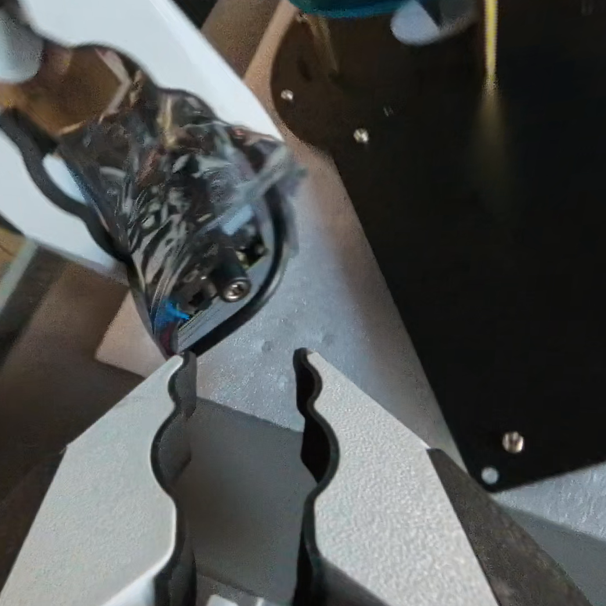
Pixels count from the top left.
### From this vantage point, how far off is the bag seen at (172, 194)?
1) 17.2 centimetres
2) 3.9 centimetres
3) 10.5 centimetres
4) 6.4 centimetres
1)

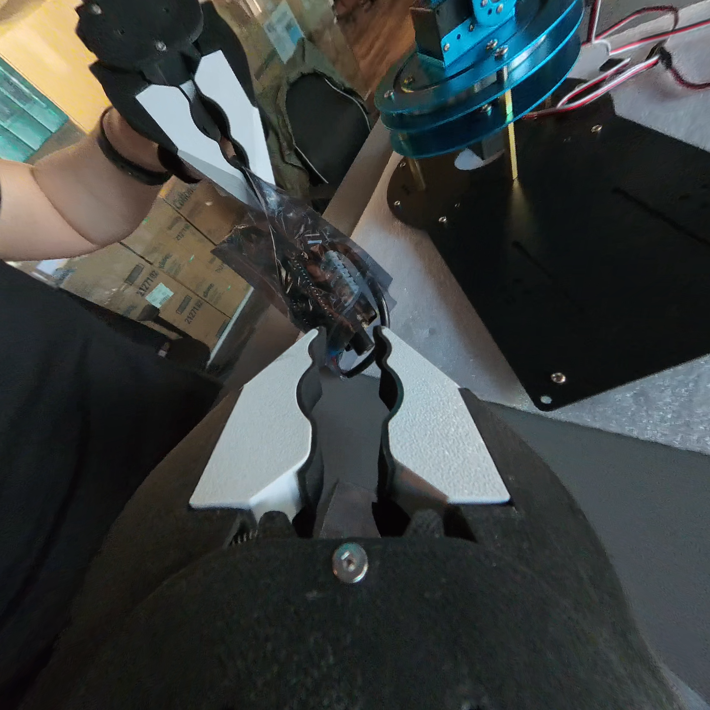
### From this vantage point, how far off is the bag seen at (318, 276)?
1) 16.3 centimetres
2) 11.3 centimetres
1)

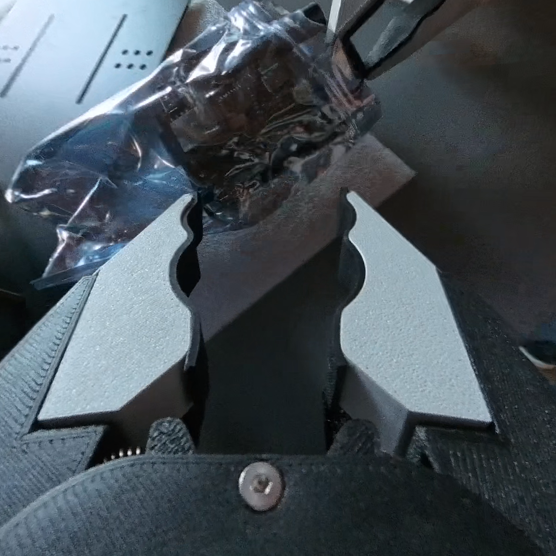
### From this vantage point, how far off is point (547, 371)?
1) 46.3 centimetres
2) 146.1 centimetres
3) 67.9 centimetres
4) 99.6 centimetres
4)

